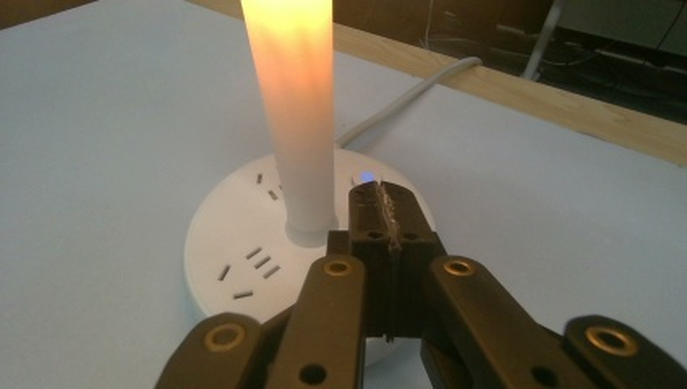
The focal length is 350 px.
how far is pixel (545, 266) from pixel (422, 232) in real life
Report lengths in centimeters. ~13.7 centimeters
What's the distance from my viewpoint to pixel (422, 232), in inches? About 3.2 inches.
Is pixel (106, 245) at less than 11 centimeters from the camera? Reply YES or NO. NO
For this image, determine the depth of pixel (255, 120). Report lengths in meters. Somewhere near 0.265 meters.
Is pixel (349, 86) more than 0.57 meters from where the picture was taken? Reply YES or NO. NO
